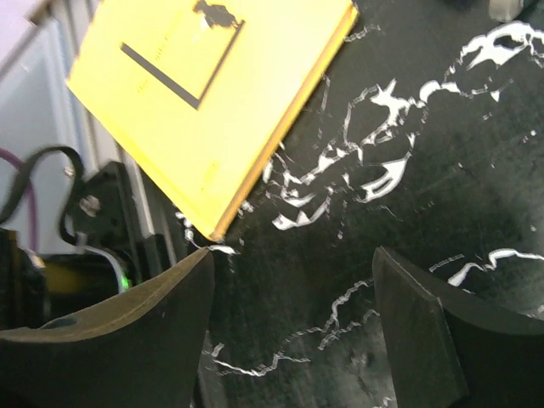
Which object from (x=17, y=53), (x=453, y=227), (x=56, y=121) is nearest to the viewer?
(x=453, y=227)

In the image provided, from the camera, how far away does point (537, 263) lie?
0.440 feet

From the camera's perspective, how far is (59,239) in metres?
0.334

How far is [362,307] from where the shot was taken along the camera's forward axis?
0.565 ft

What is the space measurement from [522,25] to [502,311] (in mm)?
133

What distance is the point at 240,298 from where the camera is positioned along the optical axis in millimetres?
215

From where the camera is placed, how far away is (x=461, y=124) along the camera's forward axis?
156mm

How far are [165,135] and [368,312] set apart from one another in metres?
0.165

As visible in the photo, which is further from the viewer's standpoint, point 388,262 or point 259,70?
point 259,70

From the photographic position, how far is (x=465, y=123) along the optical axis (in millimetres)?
155

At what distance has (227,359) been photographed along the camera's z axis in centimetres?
21.5

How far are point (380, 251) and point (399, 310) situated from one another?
3.0cm

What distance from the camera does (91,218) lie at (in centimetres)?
30.0

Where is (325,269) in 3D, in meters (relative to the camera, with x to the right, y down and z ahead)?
(0.027, 0.033, 0.186)

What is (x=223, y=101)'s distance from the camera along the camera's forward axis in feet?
0.717

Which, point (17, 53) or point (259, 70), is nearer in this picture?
point (259, 70)

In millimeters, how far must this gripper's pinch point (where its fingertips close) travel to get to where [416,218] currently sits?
64

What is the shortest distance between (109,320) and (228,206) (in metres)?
0.134

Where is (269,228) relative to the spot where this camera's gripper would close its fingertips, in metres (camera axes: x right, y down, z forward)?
(-0.004, -0.006, 0.059)

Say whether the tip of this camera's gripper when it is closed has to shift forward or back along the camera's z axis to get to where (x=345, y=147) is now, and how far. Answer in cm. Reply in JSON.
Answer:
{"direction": "forward", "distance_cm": 3.7}

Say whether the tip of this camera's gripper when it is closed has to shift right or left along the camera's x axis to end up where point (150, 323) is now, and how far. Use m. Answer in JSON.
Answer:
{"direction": "left", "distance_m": 0.032}

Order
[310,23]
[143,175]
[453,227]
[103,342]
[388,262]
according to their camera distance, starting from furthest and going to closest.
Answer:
[143,175] > [310,23] > [453,227] > [388,262] > [103,342]

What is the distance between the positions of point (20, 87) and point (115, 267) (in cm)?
27.7

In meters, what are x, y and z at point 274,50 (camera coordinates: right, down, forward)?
(0.002, -0.084, 0.202)

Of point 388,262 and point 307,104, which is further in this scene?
point 307,104

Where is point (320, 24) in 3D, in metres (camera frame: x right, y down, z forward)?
(0.025, -0.092, 0.188)

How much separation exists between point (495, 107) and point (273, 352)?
6.32 inches
